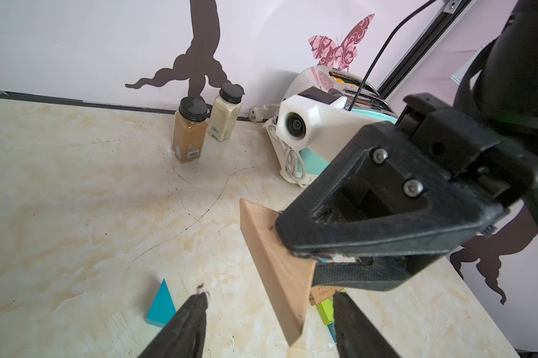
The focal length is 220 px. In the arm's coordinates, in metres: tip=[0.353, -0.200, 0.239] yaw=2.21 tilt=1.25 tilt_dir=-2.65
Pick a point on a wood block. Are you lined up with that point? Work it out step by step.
Wood block: at (286, 273)
Going straight down, the gripper lands at: (265, 306)
Offset right in the picture ≈ -0.001 m
Offset up in the picture ≈ 0.005 m
Picture right, in the arm's axes = (cos(yaw), sin(yaw)) = (cos(2.21), sin(2.21)) = (-0.597, 0.803)
Picture up, in the arm's axes = (-sin(yaw), cos(yaw)) = (-0.803, -0.597)
Move = offset right * picture right + offset up * picture up = -0.001 * (-0.597, 0.803) + 0.005 * (-0.803, -0.597) = (-0.003, -0.004) m
Target = tip + move = (0.353, -0.200) + (-0.003, -0.004) = (0.350, -0.204) m
Distance to move = sqrt((-0.003)^2 + (-0.004)^2) = 0.005 m
Lined up (within 0.02 m)? 0.005 < 0.02, so yes
